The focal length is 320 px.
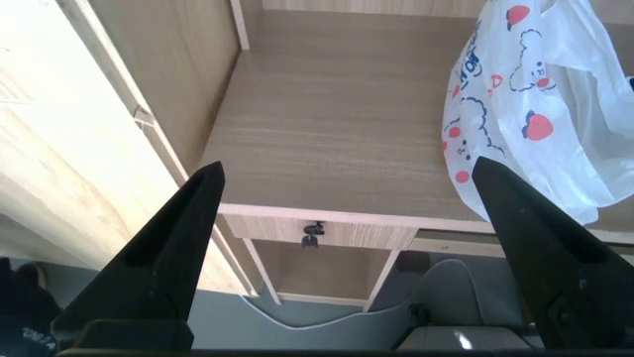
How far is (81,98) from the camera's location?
1.174ft

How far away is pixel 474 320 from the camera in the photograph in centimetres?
100.3

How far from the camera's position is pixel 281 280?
0.969 meters

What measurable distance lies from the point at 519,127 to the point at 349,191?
0.208 metres

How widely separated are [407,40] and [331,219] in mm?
417

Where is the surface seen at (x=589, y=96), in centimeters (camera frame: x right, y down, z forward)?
(38.0, -12.4, 44.8)

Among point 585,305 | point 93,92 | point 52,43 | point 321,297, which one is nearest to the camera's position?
point 585,305

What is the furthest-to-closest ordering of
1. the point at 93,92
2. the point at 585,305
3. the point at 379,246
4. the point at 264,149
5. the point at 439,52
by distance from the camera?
the point at 439,52, the point at 379,246, the point at 264,149, the point at 93,92, the point at 585,305

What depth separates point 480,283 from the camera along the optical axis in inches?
42.08

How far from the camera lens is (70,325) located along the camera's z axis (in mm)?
66

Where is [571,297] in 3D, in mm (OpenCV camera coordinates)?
(63, 27, 80)

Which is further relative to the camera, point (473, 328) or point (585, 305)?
point (473, 328)

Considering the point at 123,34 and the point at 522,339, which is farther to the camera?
the point at 522,339

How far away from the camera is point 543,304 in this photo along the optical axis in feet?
0.297

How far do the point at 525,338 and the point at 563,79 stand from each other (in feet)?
2.764

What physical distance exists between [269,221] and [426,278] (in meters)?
0.765

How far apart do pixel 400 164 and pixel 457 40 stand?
13.63 inches

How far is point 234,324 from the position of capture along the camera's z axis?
39.59 inches

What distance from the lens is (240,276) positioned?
870mm

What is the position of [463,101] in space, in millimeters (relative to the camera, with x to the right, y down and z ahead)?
(192, -109, 422)

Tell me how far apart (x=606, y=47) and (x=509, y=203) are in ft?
1.604

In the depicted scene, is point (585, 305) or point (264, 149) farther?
point (264, 149)

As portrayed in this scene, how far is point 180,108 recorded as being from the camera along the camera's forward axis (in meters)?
0.452
